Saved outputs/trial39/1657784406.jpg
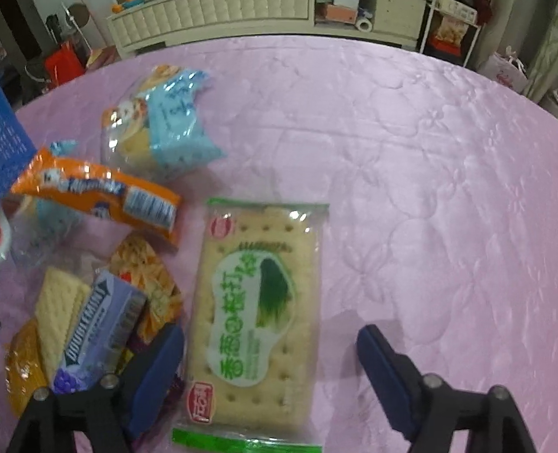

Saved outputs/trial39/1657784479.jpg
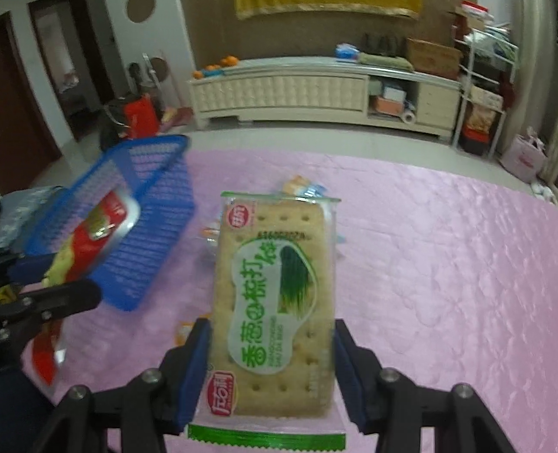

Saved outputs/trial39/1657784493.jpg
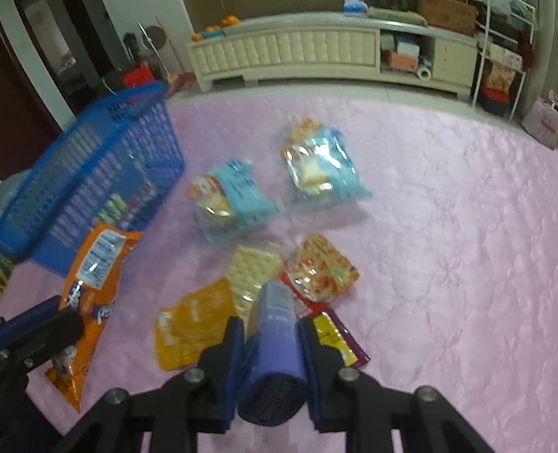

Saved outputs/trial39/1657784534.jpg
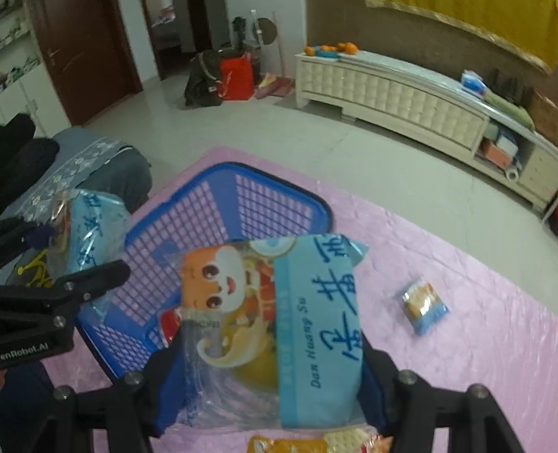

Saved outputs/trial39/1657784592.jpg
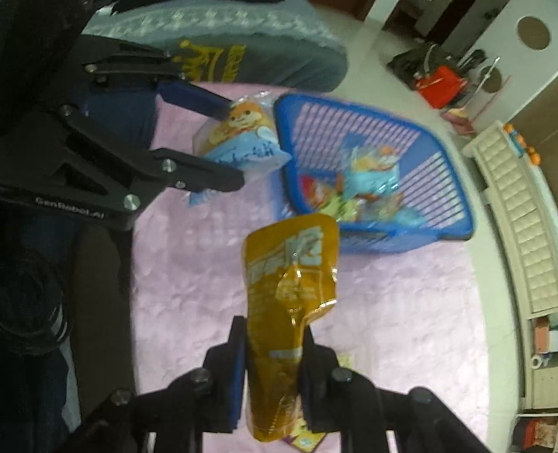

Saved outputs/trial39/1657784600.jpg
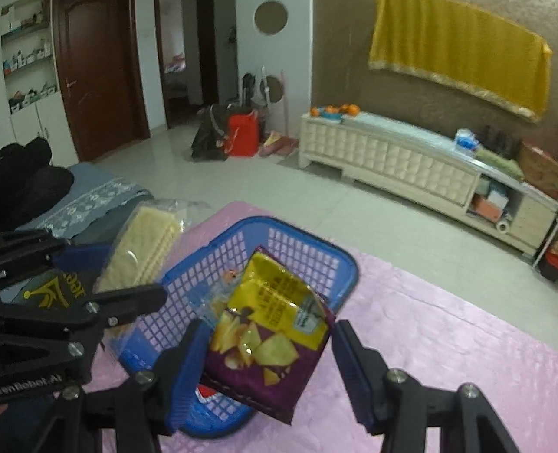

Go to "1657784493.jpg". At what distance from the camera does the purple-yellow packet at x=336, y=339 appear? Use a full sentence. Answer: The photo places the purple-yellow packet at x=336, y=339 at a depth of 7.6in.
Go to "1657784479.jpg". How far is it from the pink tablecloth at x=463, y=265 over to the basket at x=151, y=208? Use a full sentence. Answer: Between the pink tablecloth at x=463, y=265 and the basket at x=151, y=208, the distance is 16.3in.
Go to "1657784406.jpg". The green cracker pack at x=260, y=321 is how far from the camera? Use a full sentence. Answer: The camera's distance to the green cracker pack at x=260, y=321 comes out to 4.4in.
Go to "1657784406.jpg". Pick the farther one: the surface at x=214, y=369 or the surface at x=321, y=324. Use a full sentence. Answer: Of the surface at x=214, y=369 and the surface at x=321, y=324, the more distant from the viewpoint is the surface at x=321, y=324.
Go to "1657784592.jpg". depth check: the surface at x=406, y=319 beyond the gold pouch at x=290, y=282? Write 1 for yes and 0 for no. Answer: 1
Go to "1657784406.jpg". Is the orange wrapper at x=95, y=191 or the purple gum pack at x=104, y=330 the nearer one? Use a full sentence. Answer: From the camera's viewpoint, the closer of the orange wrapper at x=95, y=191 and the purple gum pack at x=104, y=330 is the purple gum pack.
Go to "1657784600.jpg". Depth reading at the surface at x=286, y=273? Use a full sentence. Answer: Looking through the camera, the surface at x=286, y=273 is about 4.5in away.
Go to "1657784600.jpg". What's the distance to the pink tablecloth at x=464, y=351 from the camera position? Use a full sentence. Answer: The estimated depth of the pink tablecloth at x=464, y=351 from the camera is 12.2in.
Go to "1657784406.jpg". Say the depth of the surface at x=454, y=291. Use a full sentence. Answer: Along the camera's viewing axis, the surface at x=454, y=291 is 5.1in out.
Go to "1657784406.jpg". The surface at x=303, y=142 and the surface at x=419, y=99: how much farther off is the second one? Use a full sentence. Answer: The depth gap between the surface at x=303, y=142 and the farther surface at x=419, y=99 is 1.2in.
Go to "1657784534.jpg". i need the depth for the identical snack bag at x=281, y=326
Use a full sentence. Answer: Seen from the camera, the identical snack bag at x=281, y=326 lies at a depth of 3.3in.
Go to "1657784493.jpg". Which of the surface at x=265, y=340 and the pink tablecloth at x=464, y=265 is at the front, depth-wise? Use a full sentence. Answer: Comparing the surface at x=265, y=340 with the pink tablecloth at x=464, y=265, the nearer to the camera is the surface at x=265, y=340.
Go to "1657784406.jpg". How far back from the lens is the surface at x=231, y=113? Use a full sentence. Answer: The surface at x=231, y=113 has a depth from the camera of 8.1in.
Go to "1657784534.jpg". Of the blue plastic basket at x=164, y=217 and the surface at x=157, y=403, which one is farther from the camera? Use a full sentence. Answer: Between the surface at x=157, y=403 and the blue plastic basket at x=164, y=217, the one lying at greater depth is the blue plastic basket at x=164, y=217.
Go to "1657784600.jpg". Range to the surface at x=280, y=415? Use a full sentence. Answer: As far as I can tell, the surface at x=280, y=415 is 3.7in from the camera.
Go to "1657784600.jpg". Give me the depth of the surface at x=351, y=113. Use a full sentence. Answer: Looking through the camera, the surface at x=351, y=113 is about 58.6in away.
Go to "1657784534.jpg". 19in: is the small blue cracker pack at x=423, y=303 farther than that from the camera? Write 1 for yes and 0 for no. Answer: 0
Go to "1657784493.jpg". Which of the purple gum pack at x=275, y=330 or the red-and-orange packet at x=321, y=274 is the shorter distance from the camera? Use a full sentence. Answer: Of the purple gum pack at x=275, y=330 and the red-and-orange packet at x=321, y=274, the one in front from the camera's view is the purple gum pack.
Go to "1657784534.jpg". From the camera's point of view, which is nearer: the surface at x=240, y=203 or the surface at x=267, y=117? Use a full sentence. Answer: In the comparison between the surface at x=240, y=203 and the surface at x=267, y=117, the closer to the camera is the surface at x=240, y=203.
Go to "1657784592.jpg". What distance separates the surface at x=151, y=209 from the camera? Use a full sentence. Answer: The surface at x=151, y=209 has a depth from the camera of 10.6in.
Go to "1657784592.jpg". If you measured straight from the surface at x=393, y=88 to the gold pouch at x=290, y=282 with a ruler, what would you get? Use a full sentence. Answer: Between the surface at x=393, y=88 and the gold pouch at x=290, y=282, the distance is 73.0in.
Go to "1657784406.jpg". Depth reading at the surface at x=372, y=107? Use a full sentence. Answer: Seen from the camera, the surface at x=372, y=107 lies at a depth of 8.1in.
